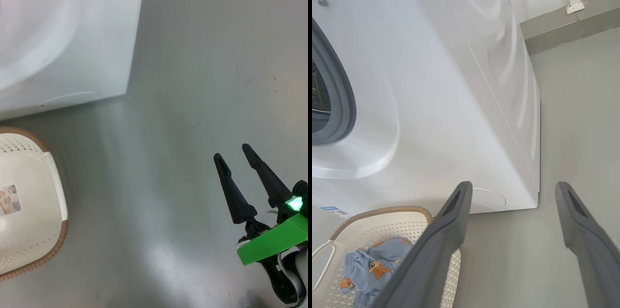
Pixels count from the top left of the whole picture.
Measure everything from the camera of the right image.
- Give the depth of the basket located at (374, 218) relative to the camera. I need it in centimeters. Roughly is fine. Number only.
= 50
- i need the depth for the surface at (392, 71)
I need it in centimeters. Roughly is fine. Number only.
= 23
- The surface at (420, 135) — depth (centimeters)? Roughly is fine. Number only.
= 30
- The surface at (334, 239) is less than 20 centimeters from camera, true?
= no
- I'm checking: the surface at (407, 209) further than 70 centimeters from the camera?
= no
